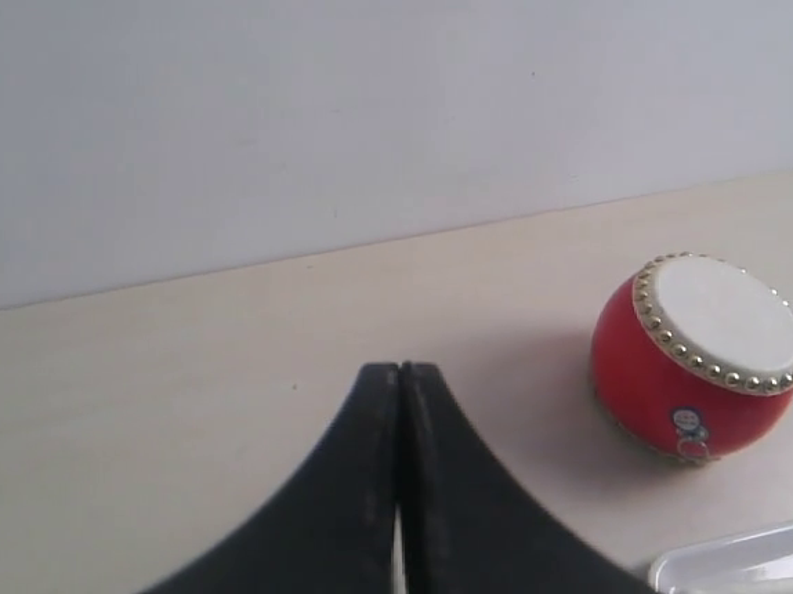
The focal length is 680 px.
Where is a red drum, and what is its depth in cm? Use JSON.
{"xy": [703, 355], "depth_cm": 44.6}
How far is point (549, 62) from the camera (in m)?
0.563
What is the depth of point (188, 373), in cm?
49.0
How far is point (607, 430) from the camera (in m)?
0.517
